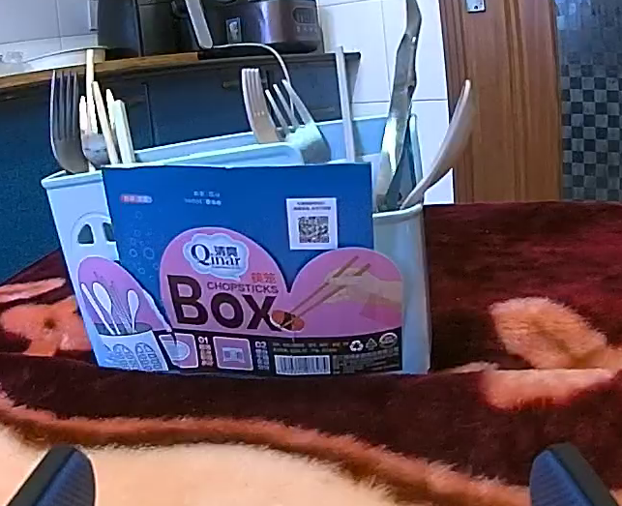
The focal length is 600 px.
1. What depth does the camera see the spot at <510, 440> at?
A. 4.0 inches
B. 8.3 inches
B
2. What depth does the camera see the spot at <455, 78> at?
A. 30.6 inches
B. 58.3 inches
B
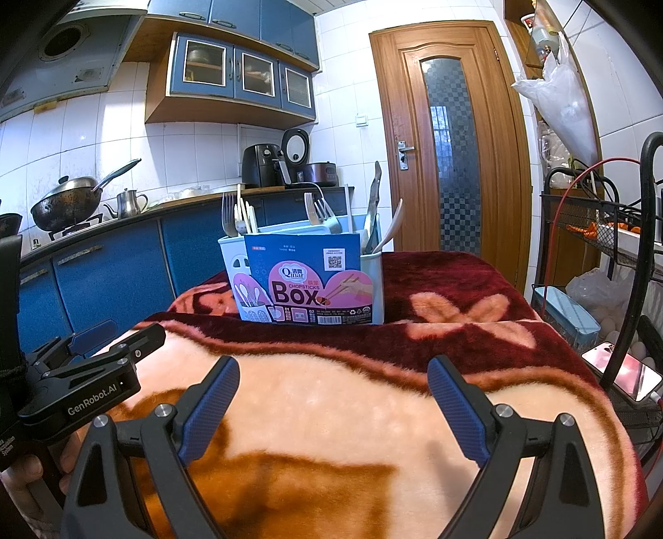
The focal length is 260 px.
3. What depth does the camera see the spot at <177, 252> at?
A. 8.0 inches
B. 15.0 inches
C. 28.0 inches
C
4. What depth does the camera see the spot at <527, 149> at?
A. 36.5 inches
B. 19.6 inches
A
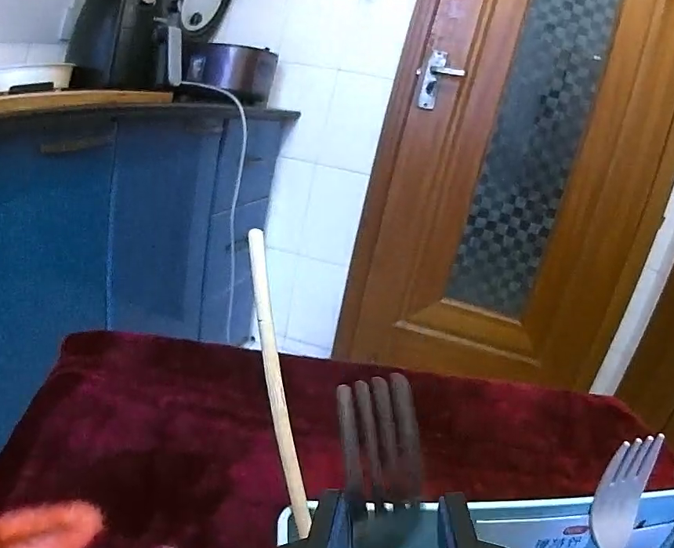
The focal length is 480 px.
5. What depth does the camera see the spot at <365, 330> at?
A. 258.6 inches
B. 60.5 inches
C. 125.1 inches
B
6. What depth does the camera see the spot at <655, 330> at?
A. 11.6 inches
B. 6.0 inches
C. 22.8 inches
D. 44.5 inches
D
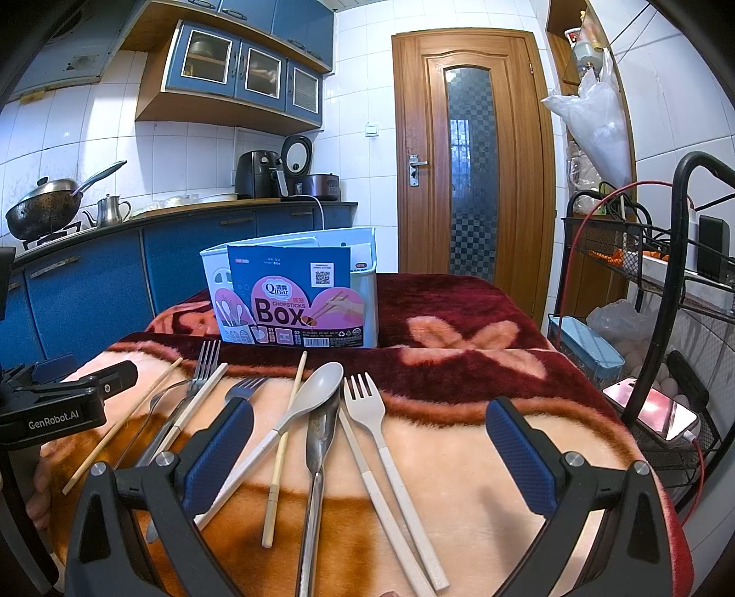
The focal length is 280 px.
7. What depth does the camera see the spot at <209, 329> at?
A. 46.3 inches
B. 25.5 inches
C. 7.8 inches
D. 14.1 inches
D
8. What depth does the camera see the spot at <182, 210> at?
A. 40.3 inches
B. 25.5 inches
B
